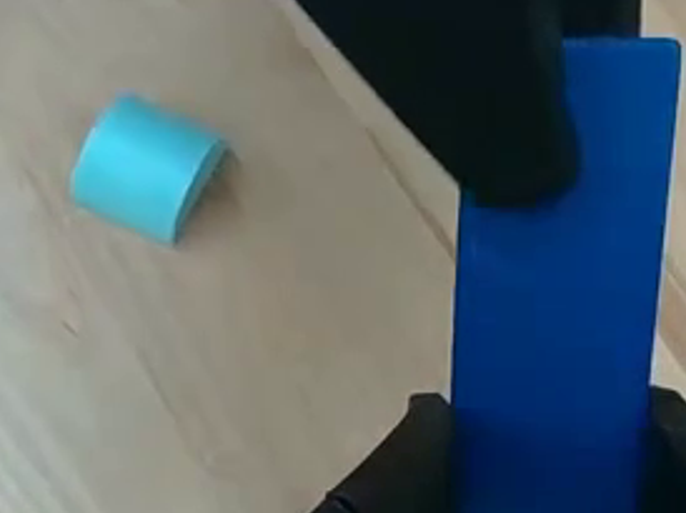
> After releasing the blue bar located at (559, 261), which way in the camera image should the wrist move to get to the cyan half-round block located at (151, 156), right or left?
Left.
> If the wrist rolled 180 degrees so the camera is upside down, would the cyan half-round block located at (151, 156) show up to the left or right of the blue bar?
Right.
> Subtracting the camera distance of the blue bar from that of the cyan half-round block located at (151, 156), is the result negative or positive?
Positive.
